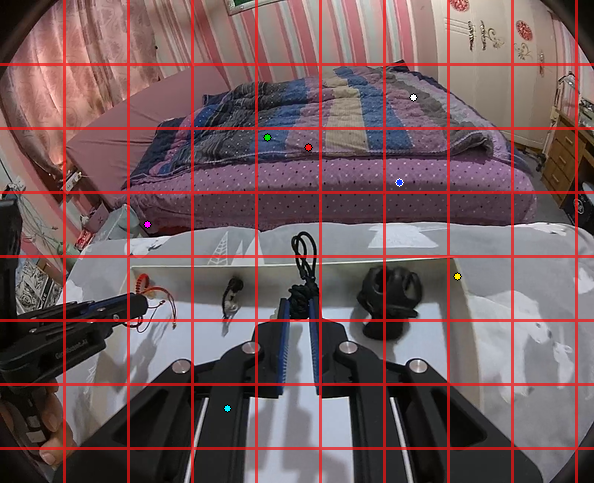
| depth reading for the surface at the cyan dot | 1.8 inches |
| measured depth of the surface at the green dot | 35.3 inches |
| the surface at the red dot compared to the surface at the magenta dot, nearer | The surface at the red dot |
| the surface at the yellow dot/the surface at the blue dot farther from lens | The surface at the blue dot |
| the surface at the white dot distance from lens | 38.6 inches |
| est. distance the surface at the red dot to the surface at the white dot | 31.4 inches |
